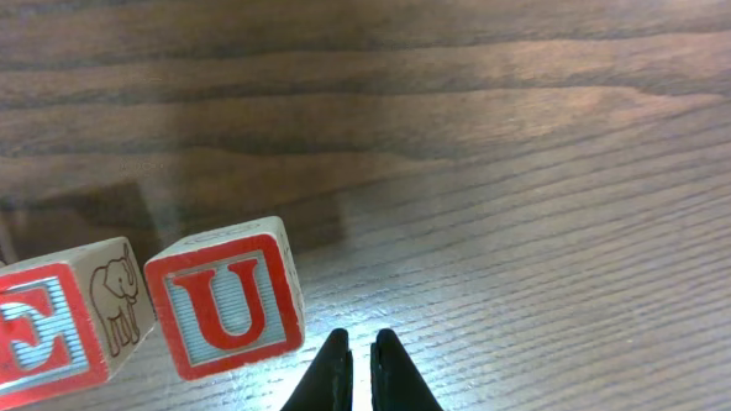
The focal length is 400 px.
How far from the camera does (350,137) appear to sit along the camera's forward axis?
121 mm

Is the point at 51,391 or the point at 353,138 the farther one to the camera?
the point at 353,138

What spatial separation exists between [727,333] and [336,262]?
5.94 inches

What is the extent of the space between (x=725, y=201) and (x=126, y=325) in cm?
19.8

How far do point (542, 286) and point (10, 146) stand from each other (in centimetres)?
16.5

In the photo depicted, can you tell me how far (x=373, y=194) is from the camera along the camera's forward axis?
12.3 cm

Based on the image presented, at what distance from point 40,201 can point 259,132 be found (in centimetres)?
6.3

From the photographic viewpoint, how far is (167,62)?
0.361 feet

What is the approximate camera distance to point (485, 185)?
0.130 meters

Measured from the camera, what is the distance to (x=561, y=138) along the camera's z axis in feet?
0.434

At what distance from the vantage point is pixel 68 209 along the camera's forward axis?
11.0 centimetres

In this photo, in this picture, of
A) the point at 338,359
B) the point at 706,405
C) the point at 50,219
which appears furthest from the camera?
the point at 706,405

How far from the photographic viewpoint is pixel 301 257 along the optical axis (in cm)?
12.2

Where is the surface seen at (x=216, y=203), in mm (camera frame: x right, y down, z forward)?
(-43, -1, 116)

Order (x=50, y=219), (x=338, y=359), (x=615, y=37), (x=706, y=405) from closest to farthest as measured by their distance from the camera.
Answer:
1. (x=338, y=359)
2. (x=50, y=219)
3. (x=615, y=37)
4. (x=706, y=405)

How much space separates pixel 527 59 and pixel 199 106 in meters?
0.101

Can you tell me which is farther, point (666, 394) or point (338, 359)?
point (666, 394)

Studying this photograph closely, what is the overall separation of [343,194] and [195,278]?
5.0cm

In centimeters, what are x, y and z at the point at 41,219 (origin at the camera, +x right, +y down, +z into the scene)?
(-9.0, 0.4, 10.9)

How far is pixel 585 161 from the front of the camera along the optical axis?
135 mm

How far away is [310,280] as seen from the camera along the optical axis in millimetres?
123

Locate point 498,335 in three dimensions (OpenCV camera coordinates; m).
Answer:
(0.045, 0.044, 0.136)

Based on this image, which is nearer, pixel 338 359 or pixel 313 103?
pixel 338 359
